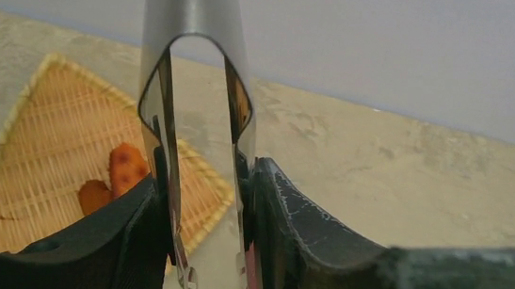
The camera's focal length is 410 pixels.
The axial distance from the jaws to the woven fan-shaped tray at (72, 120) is 167 millimeters.
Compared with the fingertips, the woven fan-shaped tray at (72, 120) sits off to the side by 157 millimeters to the left.
